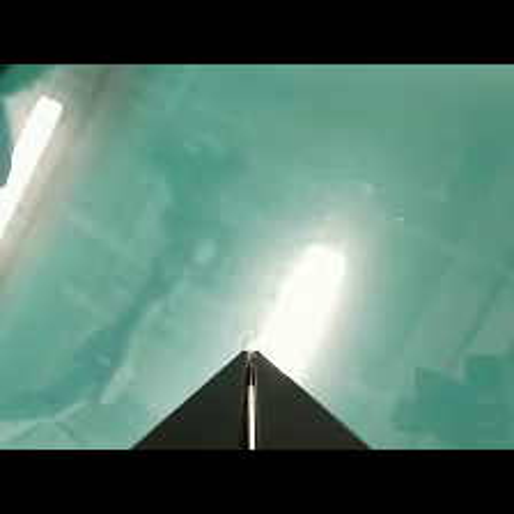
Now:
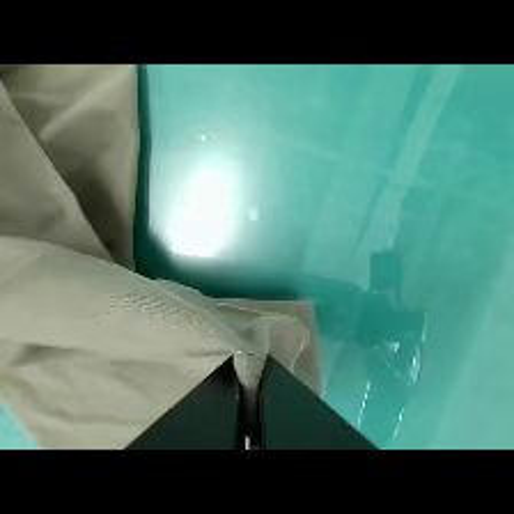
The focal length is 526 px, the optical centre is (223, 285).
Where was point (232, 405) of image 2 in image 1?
on the gripper
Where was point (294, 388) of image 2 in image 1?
on the gripper
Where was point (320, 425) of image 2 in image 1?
on the gripper
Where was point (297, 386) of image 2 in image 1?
on the gripper
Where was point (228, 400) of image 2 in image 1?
on the gripper
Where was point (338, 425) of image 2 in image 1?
on the gripper
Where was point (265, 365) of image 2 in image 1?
on the gripper
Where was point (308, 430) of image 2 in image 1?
on the gripper
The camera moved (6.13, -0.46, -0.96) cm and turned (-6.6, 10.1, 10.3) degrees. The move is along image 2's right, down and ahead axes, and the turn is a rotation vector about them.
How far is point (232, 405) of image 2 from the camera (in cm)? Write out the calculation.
Same point in image 1: it moves with the camera, so can't triangulate
Estimated depth ≈ 12.5 cm
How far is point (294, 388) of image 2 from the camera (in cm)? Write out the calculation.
Same point in image 1: it moves with the camera, so can't triangulate
Estimated depth ≈ 13.6 cm
